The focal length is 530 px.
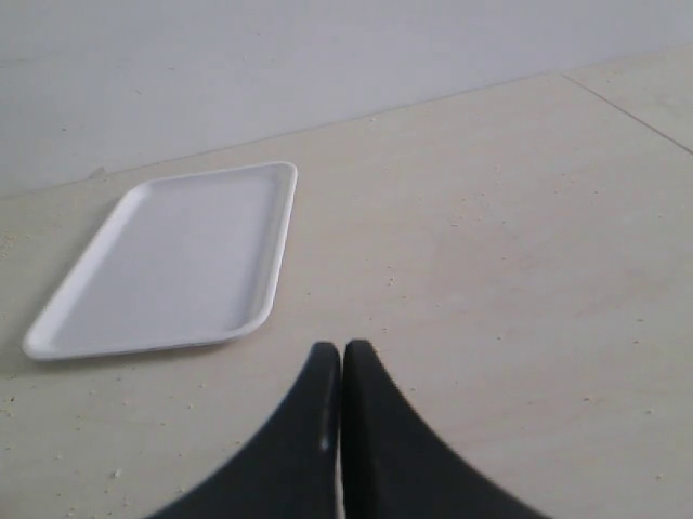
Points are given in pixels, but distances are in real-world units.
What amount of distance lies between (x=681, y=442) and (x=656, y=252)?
161 millimetres

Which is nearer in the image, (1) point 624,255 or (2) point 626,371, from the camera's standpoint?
(2) point 626,371

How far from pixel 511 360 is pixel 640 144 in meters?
0.307

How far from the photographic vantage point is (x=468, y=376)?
330 mm

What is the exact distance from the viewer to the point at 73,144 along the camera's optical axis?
64.8cm

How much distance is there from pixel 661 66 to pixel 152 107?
0.618 m

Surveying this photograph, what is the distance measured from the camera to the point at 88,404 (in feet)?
1.201

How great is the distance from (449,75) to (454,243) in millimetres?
317

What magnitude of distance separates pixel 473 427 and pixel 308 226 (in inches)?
10.00

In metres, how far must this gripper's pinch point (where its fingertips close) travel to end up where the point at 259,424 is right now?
0.229

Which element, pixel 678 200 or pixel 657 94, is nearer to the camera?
pixel 678 200

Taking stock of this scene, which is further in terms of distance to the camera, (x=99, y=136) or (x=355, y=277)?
(x=99, y=136)

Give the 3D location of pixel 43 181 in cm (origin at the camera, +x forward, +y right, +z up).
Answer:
(67.0, -37.3, 7.2)

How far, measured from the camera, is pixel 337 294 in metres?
0.413

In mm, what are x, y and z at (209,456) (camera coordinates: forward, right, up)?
(317, -79, -128)

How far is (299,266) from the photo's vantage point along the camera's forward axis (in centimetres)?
45.1

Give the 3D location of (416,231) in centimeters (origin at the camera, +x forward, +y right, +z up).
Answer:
(46.3, 6.3, 0.6)

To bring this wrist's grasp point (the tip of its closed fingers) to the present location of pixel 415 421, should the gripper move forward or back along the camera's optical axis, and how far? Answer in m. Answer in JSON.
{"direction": "back", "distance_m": 0.035}

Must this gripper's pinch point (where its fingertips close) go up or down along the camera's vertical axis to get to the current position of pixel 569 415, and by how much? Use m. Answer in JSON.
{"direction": "down", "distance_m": 0.066}

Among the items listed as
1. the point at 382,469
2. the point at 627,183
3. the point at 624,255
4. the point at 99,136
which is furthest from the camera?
the point at 99,136

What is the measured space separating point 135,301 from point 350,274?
7.12 inches

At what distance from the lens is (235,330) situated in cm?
38.7

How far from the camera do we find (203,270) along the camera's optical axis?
18.43 inches

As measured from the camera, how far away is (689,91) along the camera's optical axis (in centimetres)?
59.2

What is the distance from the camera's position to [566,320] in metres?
0.354

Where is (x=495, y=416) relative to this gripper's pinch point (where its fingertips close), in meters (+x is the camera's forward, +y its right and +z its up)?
(0.185, 0.086, -0.069)

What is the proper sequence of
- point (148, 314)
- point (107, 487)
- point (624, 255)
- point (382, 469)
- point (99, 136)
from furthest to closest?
1. point (99, 136)
2. point (148, 314)
3. point (624, 255)
4. point (107, 487)
5. point (382, 469)
